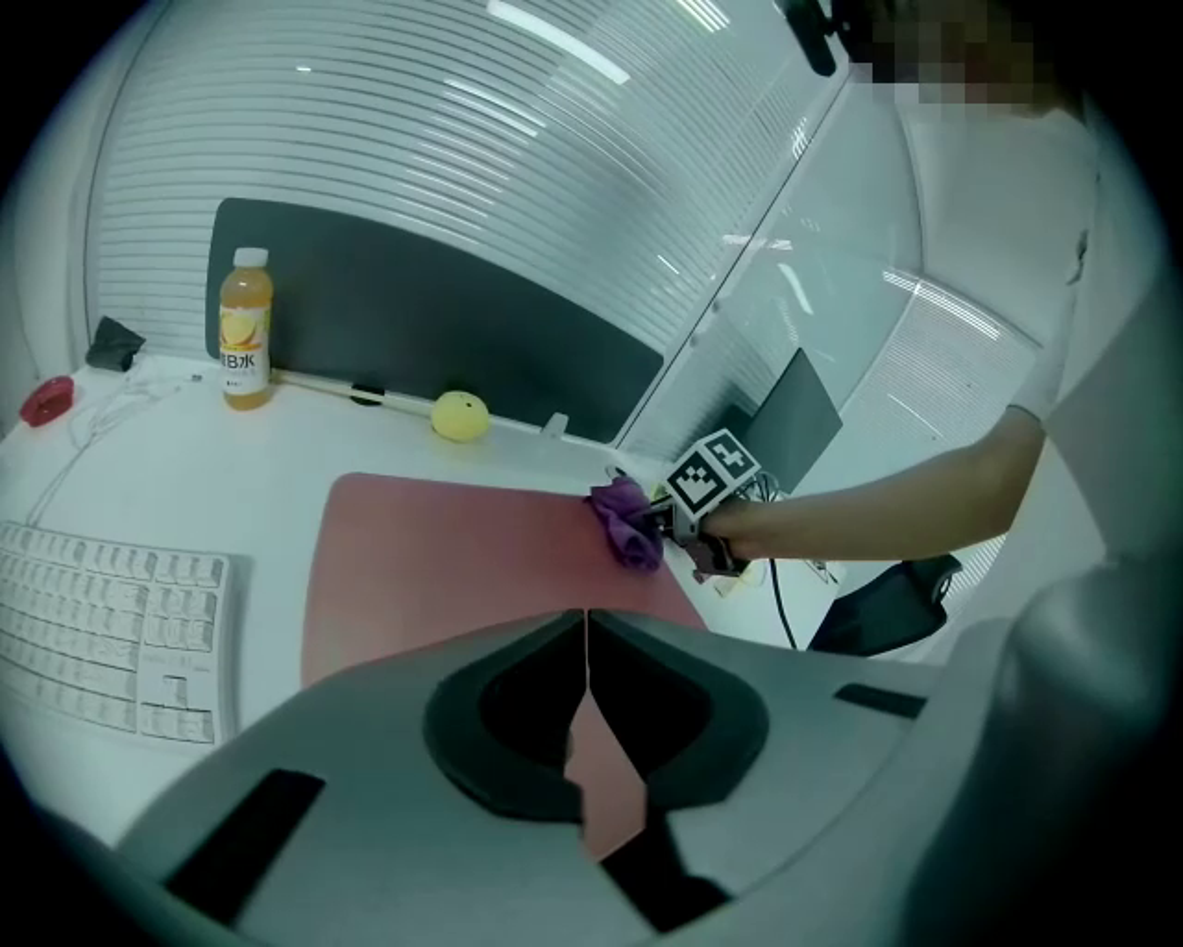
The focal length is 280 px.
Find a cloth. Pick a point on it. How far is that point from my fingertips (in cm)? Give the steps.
Where the fingertips would meet: pixel (605, 603), depth: about 11.0 cm
Cloth: pixel (629, 524), depth: about 40.9 cm
Forward = object depth - fingertip depth = 40.9 - 11.0 = 29.9 cm
Right of the fingertips: about 5.6 cm
Down from the fingertips: about 1.9 cm
Straight-line distance = sqrt(forward^2 + right^2 + down^2) = sqrt(29.9^2 + 5.6^2 + 1.9^2) = 30.5 cm
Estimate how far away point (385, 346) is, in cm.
33.8
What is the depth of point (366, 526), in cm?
22.9
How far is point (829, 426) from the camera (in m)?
0.817
